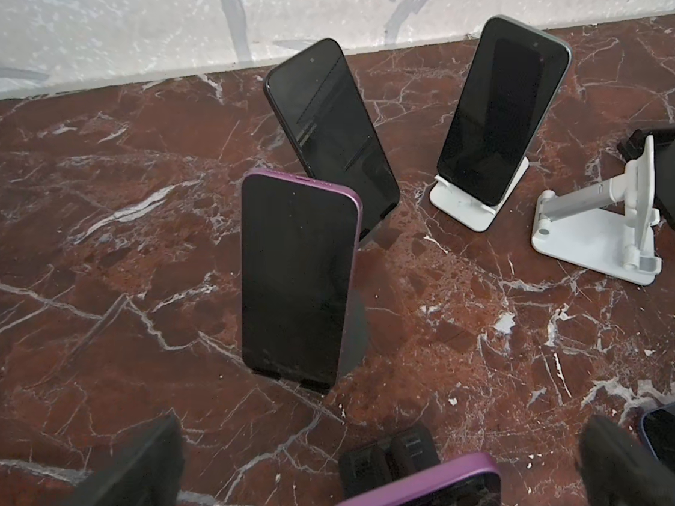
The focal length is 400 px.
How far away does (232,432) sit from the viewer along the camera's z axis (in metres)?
0.33

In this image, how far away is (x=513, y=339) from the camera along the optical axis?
1.107ft

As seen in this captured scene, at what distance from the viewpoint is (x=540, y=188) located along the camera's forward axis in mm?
403

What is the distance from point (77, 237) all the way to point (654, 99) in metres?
0.66

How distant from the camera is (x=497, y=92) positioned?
0.31 meters

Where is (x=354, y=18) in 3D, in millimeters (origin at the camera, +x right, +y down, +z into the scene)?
(23, -297, 519)

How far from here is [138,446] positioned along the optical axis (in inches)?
3.58

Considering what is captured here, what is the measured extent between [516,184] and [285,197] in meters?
0.28

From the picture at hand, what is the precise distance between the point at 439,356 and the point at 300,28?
42.6 cm

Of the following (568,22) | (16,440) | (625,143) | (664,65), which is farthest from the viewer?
(568,22)

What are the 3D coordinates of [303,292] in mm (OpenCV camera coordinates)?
(-20, 22, 260)

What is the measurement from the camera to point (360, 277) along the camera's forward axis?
0.37 metres

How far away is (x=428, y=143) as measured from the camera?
1.446ft

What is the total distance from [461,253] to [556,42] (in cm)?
18.5

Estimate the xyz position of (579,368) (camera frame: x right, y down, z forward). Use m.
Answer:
(0.199, 0.088, 0.322)

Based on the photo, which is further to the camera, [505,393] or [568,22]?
[568,22]

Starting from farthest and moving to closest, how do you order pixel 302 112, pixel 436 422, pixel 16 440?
pixel 16 440, pixel 436 422, pixel 302 112

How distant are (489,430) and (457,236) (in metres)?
0.16

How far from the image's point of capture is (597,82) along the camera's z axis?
18.40 inches

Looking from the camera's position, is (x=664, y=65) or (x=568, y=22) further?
(x=568, y=22)

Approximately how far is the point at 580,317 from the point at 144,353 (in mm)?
370

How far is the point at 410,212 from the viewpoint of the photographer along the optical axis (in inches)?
15.83

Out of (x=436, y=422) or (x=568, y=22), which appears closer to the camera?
(x=436, y=422)
